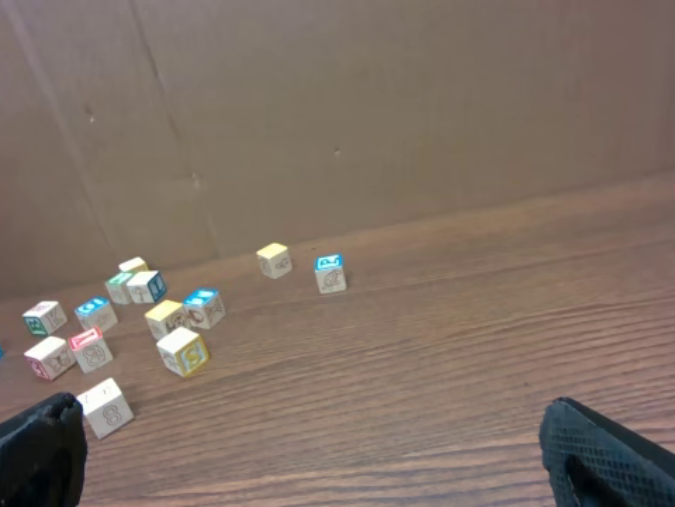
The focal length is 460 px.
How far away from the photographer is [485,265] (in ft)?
1.578

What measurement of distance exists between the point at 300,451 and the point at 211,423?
83mm

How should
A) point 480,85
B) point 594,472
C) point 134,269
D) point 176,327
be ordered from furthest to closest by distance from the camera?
point 134,269
point 480,85
point 176,327
point 594,472

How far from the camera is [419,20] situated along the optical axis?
20.30 inches

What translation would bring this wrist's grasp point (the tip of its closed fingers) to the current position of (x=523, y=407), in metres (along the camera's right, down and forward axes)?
(0.129, 0.069, 0.216)

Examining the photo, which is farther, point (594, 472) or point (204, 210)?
point (204, 210)

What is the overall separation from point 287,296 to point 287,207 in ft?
0.509

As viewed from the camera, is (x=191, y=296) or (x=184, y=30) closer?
(x=191, y=296)

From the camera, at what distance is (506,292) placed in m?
0.432

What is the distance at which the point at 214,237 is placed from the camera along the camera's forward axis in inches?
24.89

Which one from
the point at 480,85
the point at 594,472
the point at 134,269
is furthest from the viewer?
the point at 134,269

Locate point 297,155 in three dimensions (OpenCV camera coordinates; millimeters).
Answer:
(-52, -125, 583)

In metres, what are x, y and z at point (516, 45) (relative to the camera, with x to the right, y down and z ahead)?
(0.208, -0.241, 0.531)

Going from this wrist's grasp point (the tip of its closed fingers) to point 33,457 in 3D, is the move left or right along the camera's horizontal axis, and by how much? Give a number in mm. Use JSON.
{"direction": "left", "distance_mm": 50}

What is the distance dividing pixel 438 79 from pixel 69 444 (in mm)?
547

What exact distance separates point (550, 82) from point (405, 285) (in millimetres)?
310

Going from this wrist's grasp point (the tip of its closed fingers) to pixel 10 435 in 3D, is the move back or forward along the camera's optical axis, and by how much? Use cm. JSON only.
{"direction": "back", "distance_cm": 2.3}

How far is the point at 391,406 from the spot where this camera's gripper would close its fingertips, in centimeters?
25.5

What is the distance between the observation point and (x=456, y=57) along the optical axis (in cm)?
53.5

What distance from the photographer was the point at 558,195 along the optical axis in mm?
598

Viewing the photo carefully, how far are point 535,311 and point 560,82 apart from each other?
0.312 metres

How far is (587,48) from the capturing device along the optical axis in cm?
53.5

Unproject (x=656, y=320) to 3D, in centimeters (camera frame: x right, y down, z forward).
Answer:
(24.7, 5.2, 35.9)

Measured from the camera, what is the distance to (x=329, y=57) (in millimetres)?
531

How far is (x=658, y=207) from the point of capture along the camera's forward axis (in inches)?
20.40

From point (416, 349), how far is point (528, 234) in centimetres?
22.8

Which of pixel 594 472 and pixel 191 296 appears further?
pixel 191 296
